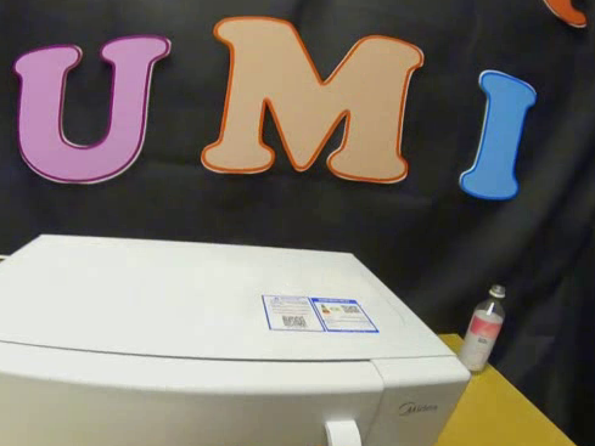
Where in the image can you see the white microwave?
[185, 387]

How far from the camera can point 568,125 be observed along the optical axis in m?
0.649

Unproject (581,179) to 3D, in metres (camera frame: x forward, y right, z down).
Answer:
(0.680, 0.611, -0.139)

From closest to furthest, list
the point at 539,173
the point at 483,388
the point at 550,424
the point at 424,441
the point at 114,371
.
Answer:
the point at 114,371 → the point at 424,441 → the point at 550,424 → the point at 483,388 → the point at 539,173

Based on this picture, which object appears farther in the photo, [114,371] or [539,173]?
[539,173]

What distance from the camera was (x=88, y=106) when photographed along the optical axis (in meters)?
0.597

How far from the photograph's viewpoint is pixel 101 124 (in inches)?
23.88

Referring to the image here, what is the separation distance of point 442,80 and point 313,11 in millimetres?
259

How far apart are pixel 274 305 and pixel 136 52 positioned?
55.8 cm

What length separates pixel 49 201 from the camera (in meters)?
0.628

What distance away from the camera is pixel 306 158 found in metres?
0.642

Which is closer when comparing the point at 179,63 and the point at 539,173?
the point at 179,63

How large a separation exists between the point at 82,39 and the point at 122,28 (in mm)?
82

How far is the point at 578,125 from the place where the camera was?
642 mm

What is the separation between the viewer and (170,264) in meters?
0.360

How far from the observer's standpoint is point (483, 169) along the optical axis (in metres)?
0.666

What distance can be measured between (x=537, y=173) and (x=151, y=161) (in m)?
0.728

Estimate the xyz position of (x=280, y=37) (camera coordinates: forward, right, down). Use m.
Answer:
(0.590, -0.024, -0.361)
